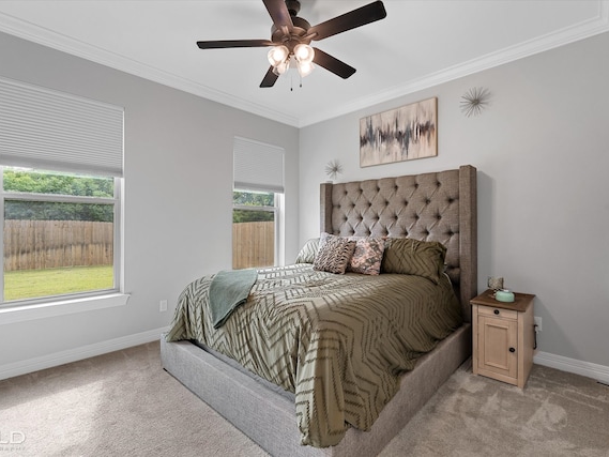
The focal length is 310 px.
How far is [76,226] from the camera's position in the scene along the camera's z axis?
106 inches

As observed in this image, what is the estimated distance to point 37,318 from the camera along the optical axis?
7.81ft

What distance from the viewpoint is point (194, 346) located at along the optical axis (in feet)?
7.16

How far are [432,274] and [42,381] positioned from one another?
305 centimetres

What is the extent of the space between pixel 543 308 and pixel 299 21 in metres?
2.82

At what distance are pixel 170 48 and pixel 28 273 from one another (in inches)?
86.0

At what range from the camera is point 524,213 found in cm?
266

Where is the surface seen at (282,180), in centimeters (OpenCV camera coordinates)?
(-31, -65, 424)

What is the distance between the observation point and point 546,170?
8.41ft

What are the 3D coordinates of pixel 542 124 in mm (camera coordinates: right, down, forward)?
(1910, -836, 2588)

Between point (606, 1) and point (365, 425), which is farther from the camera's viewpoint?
point (606, 1)

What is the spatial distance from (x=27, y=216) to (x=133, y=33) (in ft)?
5.52

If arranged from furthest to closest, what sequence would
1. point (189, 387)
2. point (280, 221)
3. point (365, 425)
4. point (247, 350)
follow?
1. point (280, 221)
2. point (189, 387)
3. point (247, 350)
4. point (365, 425)

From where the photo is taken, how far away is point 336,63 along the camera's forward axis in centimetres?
221

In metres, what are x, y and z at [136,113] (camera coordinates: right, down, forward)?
(-1.59, -1.08, 2.91)

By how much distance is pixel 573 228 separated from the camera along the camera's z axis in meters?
2.45

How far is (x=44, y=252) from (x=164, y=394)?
1.58 metres

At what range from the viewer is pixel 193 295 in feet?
7.28

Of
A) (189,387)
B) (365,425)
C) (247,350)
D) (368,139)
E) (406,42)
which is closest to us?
(365,425)

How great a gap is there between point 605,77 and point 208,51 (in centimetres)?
307

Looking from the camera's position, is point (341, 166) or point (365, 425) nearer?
point (365, 425)

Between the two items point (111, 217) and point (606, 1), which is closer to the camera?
point (606, 1)

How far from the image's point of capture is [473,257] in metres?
2.82
